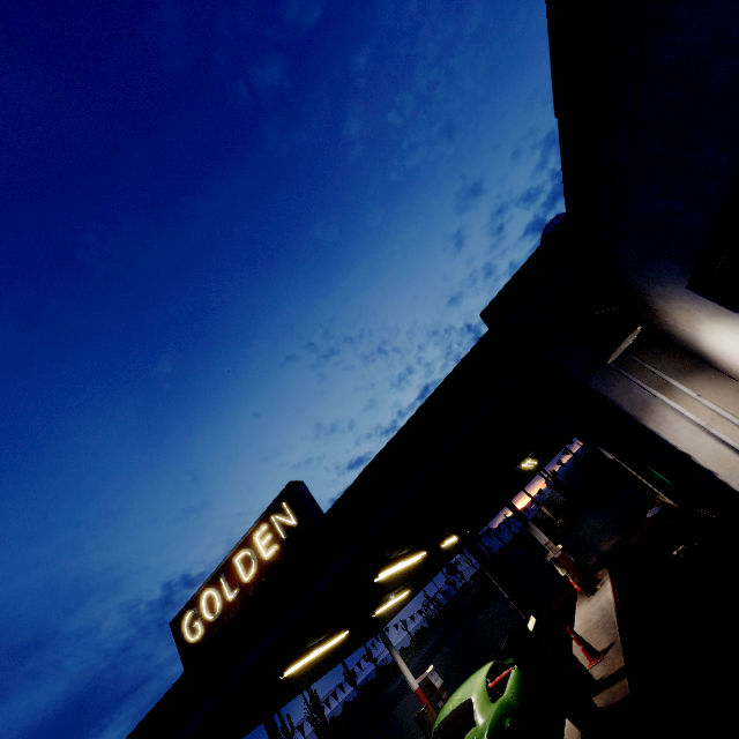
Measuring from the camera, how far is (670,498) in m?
9.72

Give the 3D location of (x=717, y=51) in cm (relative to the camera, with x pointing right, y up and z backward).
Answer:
(147, 134, -156)

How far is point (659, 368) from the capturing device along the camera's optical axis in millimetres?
4195

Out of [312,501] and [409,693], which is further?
[409,693]

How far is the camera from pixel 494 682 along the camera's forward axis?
28.5ft

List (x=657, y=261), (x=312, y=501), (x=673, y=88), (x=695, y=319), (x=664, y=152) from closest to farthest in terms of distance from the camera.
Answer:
(x=673, y=88) → (x=664, y=152) → (x=657, y=261) → (x=695, y=319) → (x=312, y=501)

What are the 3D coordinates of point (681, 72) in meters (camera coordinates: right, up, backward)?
(1.46, 1.39, -1.73)

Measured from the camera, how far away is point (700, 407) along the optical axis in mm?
3945

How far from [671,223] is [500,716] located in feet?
27.7

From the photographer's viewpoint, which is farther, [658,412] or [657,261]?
[658,412]

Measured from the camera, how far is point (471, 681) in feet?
25.8

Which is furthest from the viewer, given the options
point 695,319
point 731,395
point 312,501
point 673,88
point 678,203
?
point 312,501

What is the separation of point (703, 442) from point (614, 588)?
10447 mm

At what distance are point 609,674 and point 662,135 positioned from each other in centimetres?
890

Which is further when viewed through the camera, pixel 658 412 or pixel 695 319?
pixel 658 412

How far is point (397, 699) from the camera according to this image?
2825 cm

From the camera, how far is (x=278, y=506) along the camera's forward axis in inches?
353

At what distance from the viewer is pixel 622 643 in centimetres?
754

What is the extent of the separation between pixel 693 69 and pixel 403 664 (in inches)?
704

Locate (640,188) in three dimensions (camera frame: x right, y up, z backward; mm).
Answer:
(1852, 1236, -2527)

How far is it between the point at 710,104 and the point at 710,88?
9 cm

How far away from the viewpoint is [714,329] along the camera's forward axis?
3.34 m

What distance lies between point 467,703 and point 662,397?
7.12 meters
